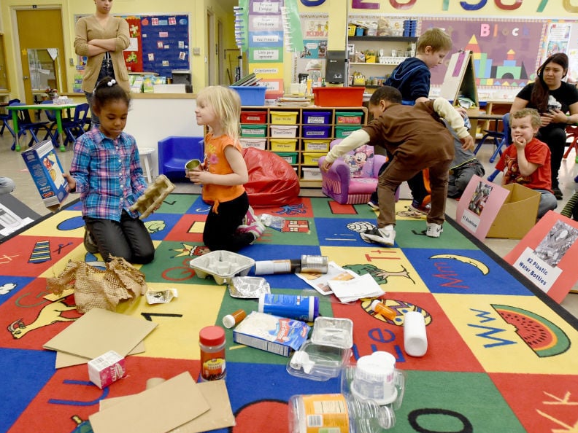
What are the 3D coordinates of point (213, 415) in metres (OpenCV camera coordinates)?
(-0.25, 0.66, 1.50)

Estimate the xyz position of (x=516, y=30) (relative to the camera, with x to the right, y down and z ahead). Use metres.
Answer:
(4.27, -3.50, 8.83)

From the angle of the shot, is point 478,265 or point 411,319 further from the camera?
point 478,265

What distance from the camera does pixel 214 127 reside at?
109 inches

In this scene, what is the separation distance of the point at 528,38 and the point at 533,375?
8.91 meters

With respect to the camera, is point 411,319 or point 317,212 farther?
point 317,212

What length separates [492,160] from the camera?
6904mm

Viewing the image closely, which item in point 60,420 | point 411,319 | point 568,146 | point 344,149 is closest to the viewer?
point 60,420

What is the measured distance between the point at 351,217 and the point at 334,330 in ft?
6.22

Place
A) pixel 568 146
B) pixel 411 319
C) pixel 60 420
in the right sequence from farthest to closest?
pixel 568 146 > pixel 411 319 > pixel 60 420

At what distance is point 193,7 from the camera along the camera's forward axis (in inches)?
342

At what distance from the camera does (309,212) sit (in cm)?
388

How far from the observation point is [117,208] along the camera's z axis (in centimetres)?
268

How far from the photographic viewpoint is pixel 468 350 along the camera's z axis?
1936mm

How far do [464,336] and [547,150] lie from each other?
7.10 ft

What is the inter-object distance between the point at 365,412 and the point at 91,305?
1348 millimetres

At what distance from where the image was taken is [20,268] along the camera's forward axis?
256cm

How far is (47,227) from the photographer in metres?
3.29

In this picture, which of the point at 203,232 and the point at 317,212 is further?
the point at 317,212

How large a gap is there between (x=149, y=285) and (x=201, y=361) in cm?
93

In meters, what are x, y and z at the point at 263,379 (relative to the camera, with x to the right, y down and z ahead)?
(-0.10, 0.60, 1.69)

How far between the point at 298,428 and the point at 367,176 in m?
3.23

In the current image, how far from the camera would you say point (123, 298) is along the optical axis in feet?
7.04
